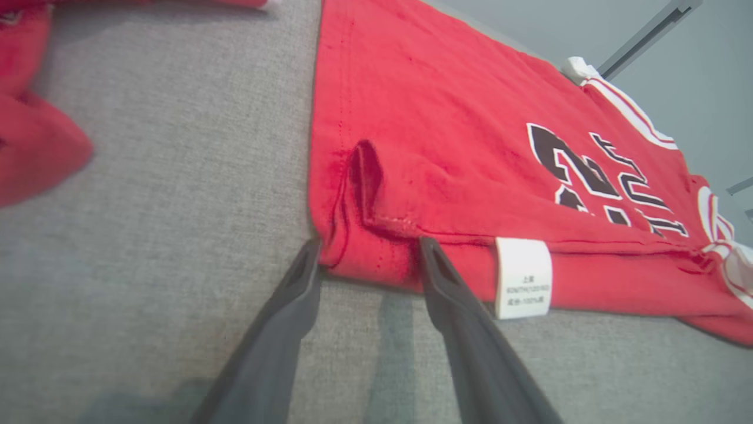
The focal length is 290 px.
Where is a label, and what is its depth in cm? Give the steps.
Pixel: (524, 283)
Endpoints: (523, 317), (524, 239)
Size in the image = √((524 − 523)² + (317 − 239)²) = 78 px
Real size ≈ 3.1 cm
Depth = focal length × real size ÷ size in the image = 290 × 3.1 ÷ 78 = 11.5 cm
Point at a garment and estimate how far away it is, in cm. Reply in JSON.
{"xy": [463, 140], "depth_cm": 15.7}
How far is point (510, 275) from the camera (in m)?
0.111
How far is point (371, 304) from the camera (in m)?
0.100
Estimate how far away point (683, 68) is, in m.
0.657
